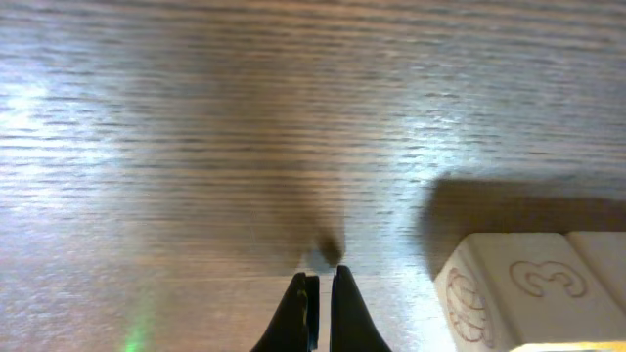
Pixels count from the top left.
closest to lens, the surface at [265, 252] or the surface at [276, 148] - the surface at [276, 148]
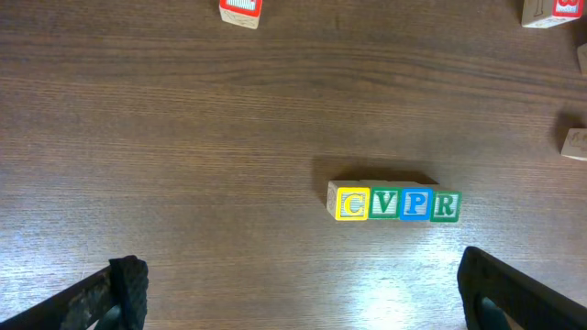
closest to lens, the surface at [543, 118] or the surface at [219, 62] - the surface at [219, 62]
